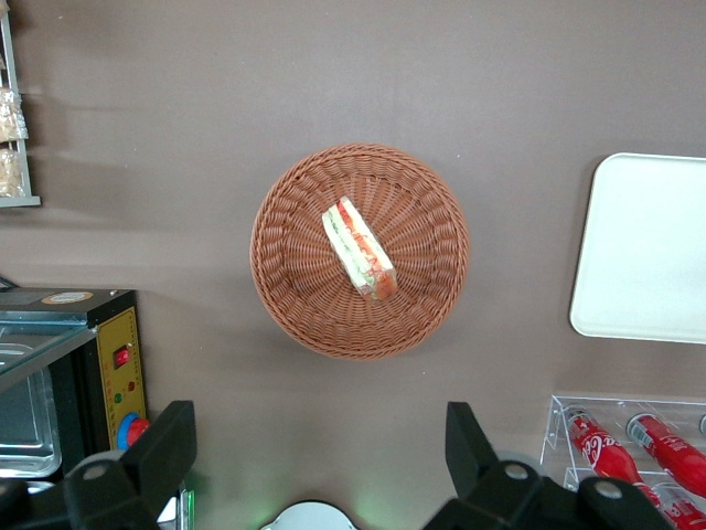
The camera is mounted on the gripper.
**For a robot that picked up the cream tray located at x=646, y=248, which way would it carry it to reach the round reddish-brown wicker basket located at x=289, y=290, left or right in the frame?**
left

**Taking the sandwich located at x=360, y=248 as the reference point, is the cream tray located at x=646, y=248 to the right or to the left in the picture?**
right

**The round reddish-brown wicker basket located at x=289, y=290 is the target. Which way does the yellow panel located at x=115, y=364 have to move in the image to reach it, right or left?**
right

